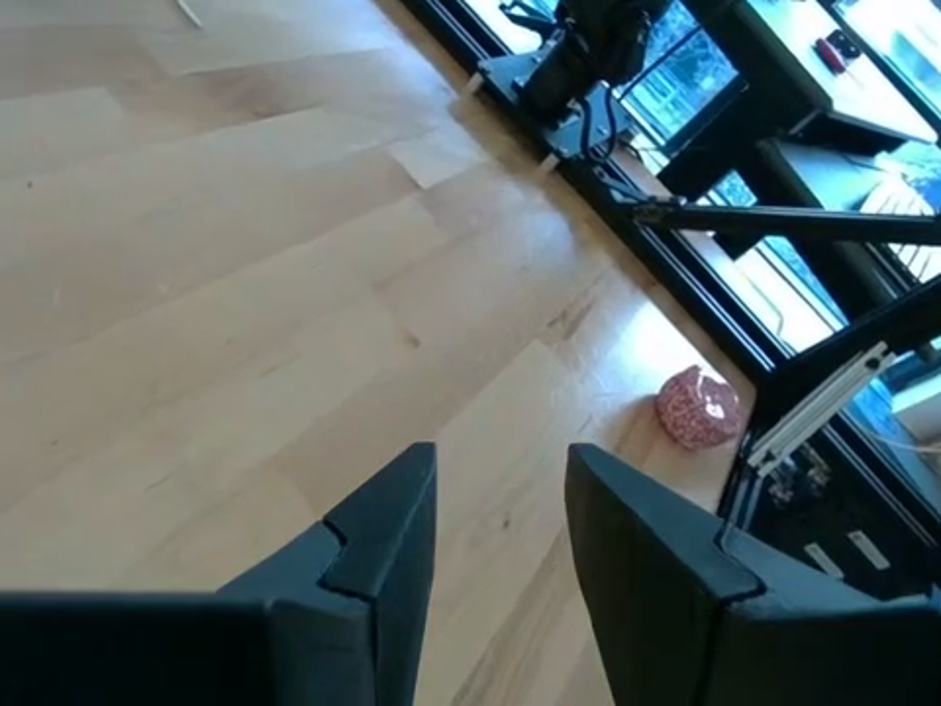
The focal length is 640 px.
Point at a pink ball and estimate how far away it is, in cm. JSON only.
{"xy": [698, 404], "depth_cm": 47.7}
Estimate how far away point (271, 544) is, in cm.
28.3
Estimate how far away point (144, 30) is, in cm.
41.4
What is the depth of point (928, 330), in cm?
51.5
